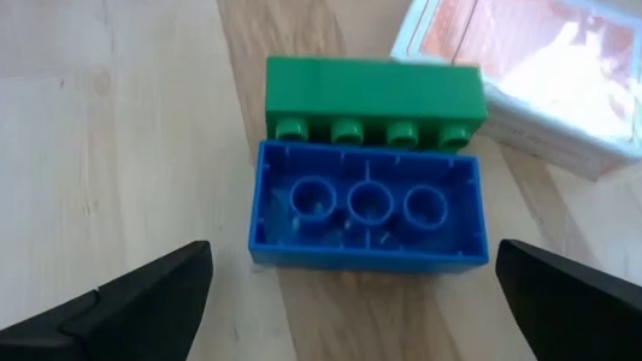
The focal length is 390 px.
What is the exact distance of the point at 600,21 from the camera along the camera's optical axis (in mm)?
149

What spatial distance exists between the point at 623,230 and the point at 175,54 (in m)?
0.177

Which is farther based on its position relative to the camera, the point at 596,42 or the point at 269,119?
the point at 596,42

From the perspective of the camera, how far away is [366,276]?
12.2 cm

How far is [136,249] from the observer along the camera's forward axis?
0.120 metres

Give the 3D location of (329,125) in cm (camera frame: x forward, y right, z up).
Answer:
(11.2, 0.2, 1.6)

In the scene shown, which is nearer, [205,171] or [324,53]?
[205,171]

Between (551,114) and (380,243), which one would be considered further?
(551,114)

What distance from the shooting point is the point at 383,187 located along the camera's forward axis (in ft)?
0.355

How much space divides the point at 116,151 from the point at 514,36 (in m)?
0.147

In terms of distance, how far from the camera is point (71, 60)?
14.5 cm

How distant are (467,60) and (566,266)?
0.079 m

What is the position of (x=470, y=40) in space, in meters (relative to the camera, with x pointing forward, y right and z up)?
(0.139, 0.053, 0.050)

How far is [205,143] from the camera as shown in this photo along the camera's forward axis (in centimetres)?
13.6

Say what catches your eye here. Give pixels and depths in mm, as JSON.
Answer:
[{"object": "blue brick", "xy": [370, 211], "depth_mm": 111}, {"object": "red-backed card deck", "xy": [540, 70], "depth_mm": 136}, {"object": "green brick", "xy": [373, 94], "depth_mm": 111}]

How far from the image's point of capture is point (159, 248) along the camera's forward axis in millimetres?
120

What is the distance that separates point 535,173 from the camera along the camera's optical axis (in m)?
0.142

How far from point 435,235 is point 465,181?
1.8 centimetres
